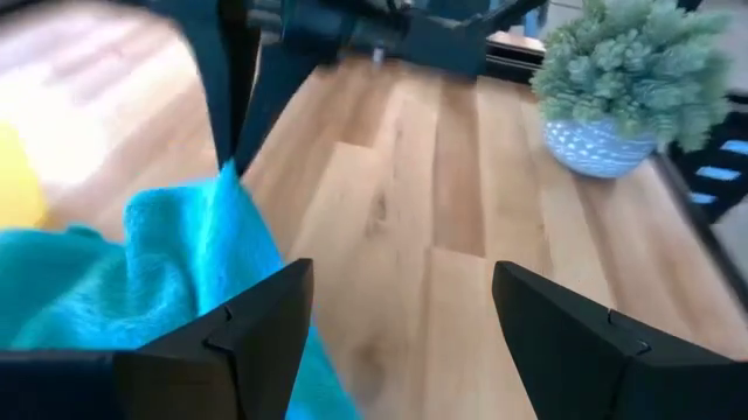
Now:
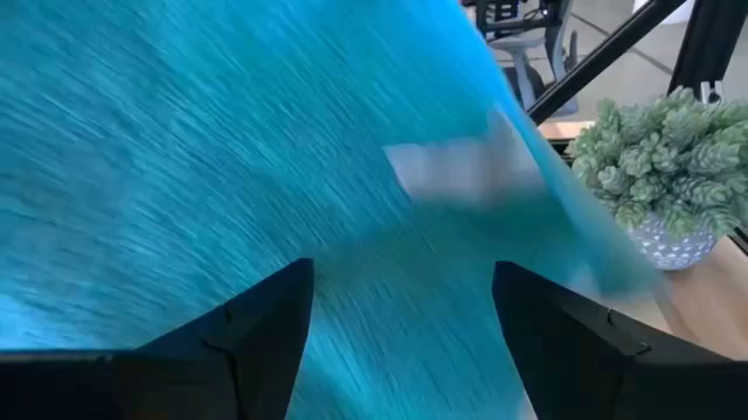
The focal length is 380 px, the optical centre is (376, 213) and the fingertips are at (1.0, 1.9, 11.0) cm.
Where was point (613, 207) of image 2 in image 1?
[572, 101]
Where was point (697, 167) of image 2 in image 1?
[662, 69]
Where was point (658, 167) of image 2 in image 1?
[627, 64]
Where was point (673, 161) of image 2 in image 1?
[644, 59]
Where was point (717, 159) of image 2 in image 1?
[684, 61]
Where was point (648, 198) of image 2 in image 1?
[608, 95]
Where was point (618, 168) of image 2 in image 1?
[590, 59]
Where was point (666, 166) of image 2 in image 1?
[636, 63]
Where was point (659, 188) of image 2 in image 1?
[621, 86]
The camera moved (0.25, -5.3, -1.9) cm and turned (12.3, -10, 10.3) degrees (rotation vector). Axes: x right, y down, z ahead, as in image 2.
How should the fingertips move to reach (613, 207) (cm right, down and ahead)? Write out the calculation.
Match in image 1: (572, 101)
Lens distortion: small
With the camera's turn undone = (572, 101) rotated by (-12.3, 10, -10.3) degrees = (633, 138)
Shift in y = 138 - 207 = -69 px
Pixels from centre = 138 - 213 = -75 px
Depth = (focal length × move down - pixels from centre × move ahead) / shift = (380 × (-5.3) - (-75) × (-1.9)) / (-69) = (-2014 - 142.5) / (-69) = -2156.5 / (-69) = 31.3 cm
Right of the camera = (x - centre x) × depth / focal length = (613 - 376) × 31.3 / 380 = 19.5 cm
Down from the camera = (y - centre y) × depth / focal length = (207 - 213) × 31.3 / 380 = -0.5 cm
From the fingertips = (right, down, depth) - fingertips = (19.5, -0.5, 31.3) - (1.0, 1.9, 11.0) = (18.5, -2.4, 20.3) cm
Between the fingers? no
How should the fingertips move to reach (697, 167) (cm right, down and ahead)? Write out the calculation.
Match in image 1: (662, 69)
Lens distortion: small
With the camera's turn undone = (662, 69) rotated by (-12.3, 10, -10.3) degrees = (726, 84)
Shift in y = 84 - 167 = -83 px
Pixels from centre = 84 - 213 = -129 px
Depth = (focal length × move down - pixels from centre × move ahead) / shift = (380 × (-5.3) - (-129) × (-1.9)) / (-83) = (-2014 - 245.1) / (-83) = -2259.1 / (-83) = 27.2 cm
Right of the camera ≈ 23.3 cm
Down from the camera ≈ -3.3 cm
From the fingertips = (right, down, depth) - fingertips = (23.3, -3.3, 27.2) - (1.0, 1.9, 11.0) = (22.3, -5.2, 16.2) cm
Between the fingers? no
